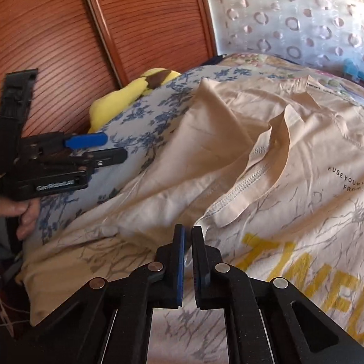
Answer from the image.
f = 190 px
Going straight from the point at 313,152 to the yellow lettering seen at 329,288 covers 0.127 meters.
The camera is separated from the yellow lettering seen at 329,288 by 0.081 meters.
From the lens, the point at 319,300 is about 0.079 meters away.
